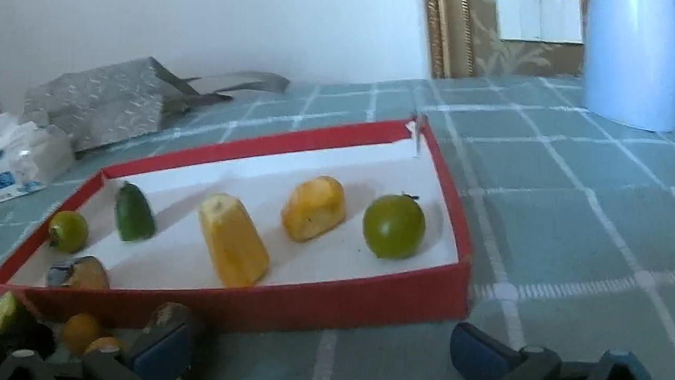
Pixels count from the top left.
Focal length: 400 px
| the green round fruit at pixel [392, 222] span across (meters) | 0.034 |
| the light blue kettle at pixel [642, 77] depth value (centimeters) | 31.6 |
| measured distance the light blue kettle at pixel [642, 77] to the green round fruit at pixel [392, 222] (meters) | 0.392 |
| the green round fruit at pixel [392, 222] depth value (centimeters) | 20.6 |
